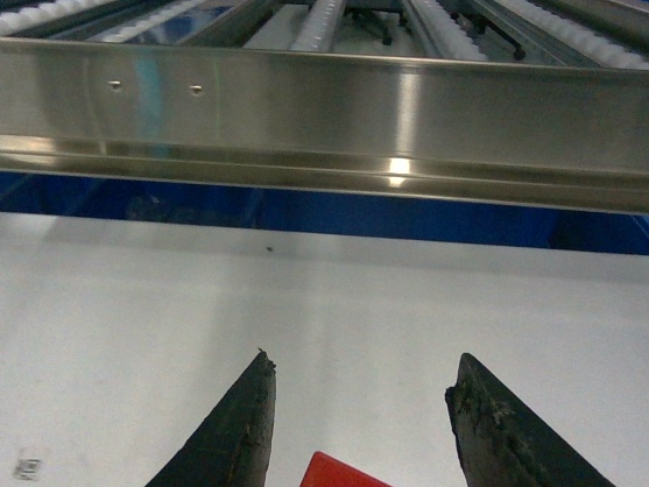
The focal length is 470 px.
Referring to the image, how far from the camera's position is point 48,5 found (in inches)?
22.58

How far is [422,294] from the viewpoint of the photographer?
0.401 m

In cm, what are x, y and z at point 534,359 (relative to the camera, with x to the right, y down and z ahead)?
(16.1, 8.9, 35.7)

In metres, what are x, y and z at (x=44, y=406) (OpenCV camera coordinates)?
(-0.195, 0.113, 0.316)

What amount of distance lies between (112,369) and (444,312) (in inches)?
10.37

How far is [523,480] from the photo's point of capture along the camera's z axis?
2.73 inches

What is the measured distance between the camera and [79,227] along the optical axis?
17.75 inches

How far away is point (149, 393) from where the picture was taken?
327mm

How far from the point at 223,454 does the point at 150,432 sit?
27.5 cm

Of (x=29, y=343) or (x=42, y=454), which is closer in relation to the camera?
(x=42, y=454)

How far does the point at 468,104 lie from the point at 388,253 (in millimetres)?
161

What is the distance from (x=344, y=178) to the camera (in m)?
0.365

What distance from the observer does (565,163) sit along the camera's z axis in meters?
0.340

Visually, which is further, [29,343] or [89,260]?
[89,260]

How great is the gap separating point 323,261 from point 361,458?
0.180 metres

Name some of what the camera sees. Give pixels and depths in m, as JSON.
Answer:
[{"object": "steel beam", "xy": [309, 121], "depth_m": 0.338}]

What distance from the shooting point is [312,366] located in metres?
0.347

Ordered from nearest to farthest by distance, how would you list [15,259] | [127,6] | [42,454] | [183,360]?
[42,454], [183,360], [15,259], [127,6]
